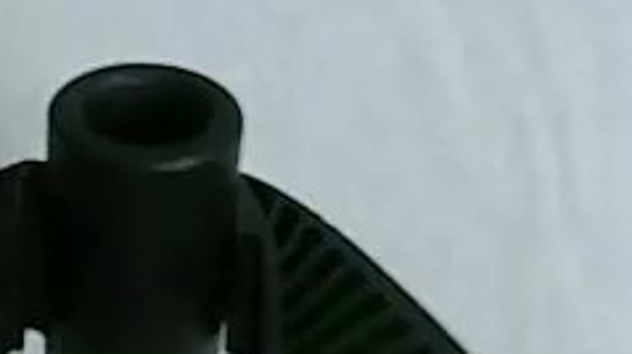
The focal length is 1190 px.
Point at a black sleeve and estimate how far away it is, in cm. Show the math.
Pixel: (144, 247)
Edges: (52, 253), (243, 256)
Span in the image = √((243 − 52)² + (256 − 253)²) = 191 px
True span ≈ 2.0 cm
Distance = focal length × true span ÷ span in the image = 1190 × 2.0 ÷ 191 = 12.5 cm
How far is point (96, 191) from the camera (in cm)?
11.8
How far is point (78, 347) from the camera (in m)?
0.128
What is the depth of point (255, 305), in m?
0.121
